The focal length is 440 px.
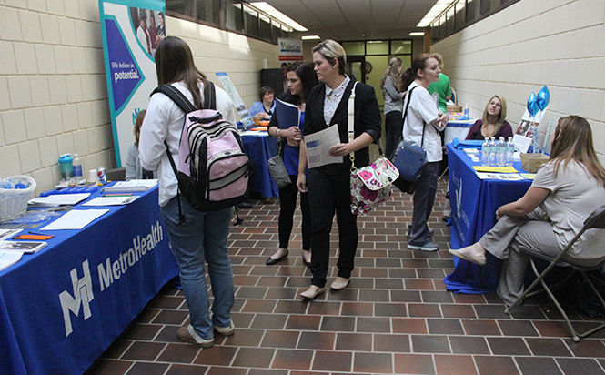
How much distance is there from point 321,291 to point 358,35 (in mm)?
14588

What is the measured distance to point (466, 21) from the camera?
7.69 meters

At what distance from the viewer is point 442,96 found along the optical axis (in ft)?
22.6

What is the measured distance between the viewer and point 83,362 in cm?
212

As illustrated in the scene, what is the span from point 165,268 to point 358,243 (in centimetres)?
167

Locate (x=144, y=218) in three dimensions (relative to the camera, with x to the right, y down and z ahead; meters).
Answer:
(-0.99, 0.20, 2.76)

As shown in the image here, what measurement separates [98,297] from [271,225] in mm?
2376

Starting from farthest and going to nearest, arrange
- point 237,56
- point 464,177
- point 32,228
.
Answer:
point 237,56 > point 464,177 > point 32,228

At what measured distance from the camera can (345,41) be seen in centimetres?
1808

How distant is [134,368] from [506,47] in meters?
5.00

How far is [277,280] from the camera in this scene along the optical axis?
321 centimetres

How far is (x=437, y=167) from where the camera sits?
3.56 meters

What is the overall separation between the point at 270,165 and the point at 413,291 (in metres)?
1.33

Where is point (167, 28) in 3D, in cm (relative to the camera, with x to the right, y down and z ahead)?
(-158, -187, 521)

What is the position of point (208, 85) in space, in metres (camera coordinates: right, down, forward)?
(-0.48, -0.53, 2.28)

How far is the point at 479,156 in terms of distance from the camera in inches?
140

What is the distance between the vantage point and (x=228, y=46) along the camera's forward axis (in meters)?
7.41

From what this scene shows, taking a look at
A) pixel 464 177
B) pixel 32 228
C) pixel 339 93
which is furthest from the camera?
pixel 464 177

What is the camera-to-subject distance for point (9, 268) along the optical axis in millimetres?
1733

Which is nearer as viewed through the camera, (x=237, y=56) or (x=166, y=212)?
(x=166, y=212)

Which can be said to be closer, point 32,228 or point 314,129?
point 32,228

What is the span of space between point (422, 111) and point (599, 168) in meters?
1.32

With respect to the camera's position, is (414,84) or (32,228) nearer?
(32,228)
